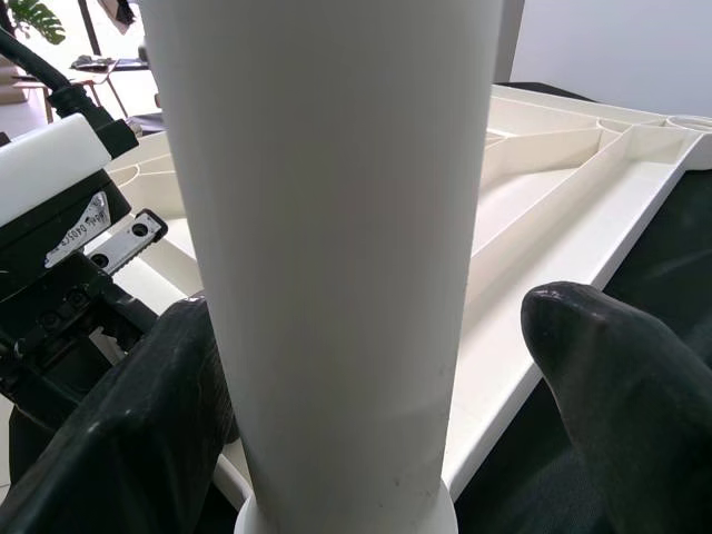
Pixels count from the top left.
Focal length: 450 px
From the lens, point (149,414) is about 5.8 centimetres away.
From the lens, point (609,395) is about 7.0 centimetres away.
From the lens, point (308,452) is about 6.4 centimetres away.
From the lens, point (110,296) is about 15.3 centimetres away.
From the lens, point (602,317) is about 7.5 centimetres away.
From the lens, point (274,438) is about 6.4 centimetres away.
